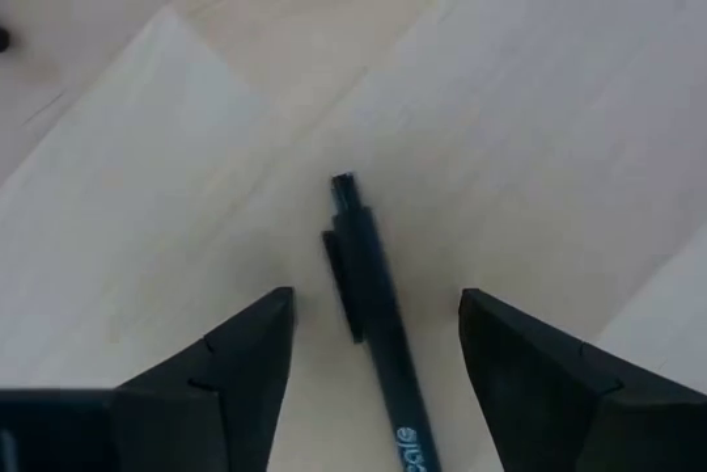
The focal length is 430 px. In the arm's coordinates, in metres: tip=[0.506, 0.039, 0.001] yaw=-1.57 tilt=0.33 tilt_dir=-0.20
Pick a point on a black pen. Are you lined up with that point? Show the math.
Black pen: at (371, 327)
Going straight down, the gripper lands at: (375, 314)
Error right in the image ≈ -0.002 m
Error up in the image ≈ -0.003 m
Image right, in the arm's axes = (cos(yaw), sin(yaw)) = (cos(-1.57), sin(-1.57)) = (0.001, -1.000)
Image up, in the arm's axes = (-sin(yaw), cos(yaw)) = (1.000, 0.001)
Move = error right · image right + error up · image up = -0.002 · (0.001, -1.000) + (-0.003) · (1.000, 0.001) = (-0.003, 0.002) m
New position = tip + move = (0.506, 0.039) + (-0.003, 0.002) = (0.503, 0.041) m
Distance to move = √((-0.003)² + 0.002²) = 0.004 m
Lined up (within 0.02 m)? 0.004 < 0.02, so yes
